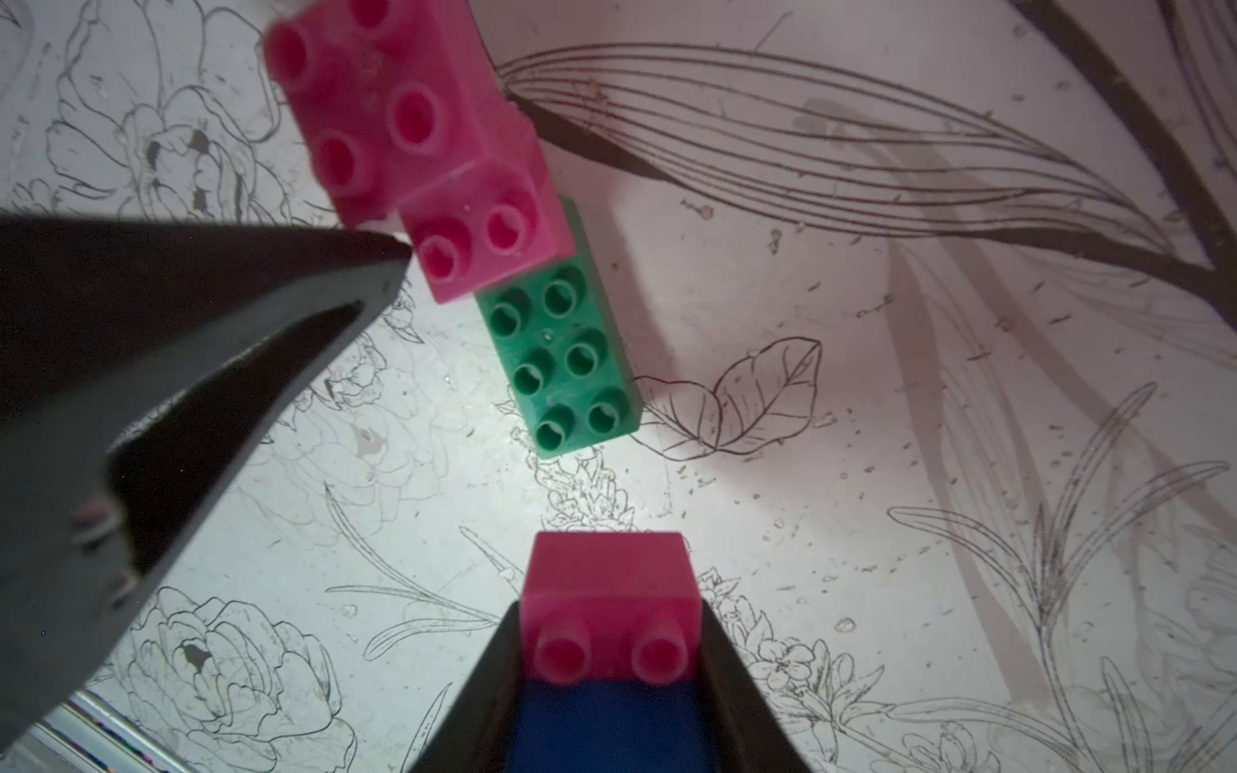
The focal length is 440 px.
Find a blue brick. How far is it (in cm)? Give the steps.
Location: (603, 725)
Endpoints: (514, 726), (707, 726)
Apparent size = 707 - 514 = 193 px
Real size ≈ 3.0 cm
Depth = focal length * real size / apparent size = 440 * 3.0 / 193 = 6.8 cm
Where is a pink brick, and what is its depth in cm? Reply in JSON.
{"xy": [606, 581], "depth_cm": 7.6}
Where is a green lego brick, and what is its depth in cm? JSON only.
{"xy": [562, 362], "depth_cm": 11.8}
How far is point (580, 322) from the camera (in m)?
0.115
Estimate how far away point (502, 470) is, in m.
0.154
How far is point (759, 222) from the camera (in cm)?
12.1
